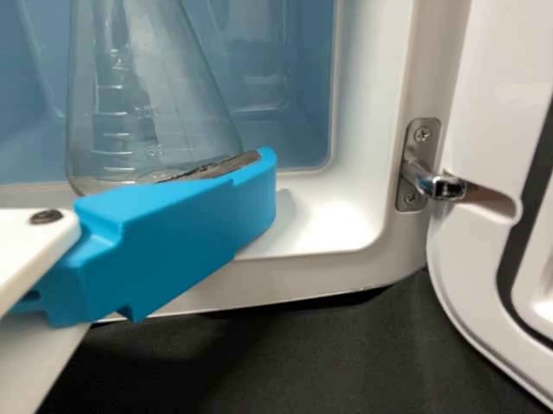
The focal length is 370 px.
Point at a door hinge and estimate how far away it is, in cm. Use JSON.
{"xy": [419, 185], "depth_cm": 12.8}
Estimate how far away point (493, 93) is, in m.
0.104
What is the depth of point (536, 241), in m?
0.102
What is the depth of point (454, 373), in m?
0.123
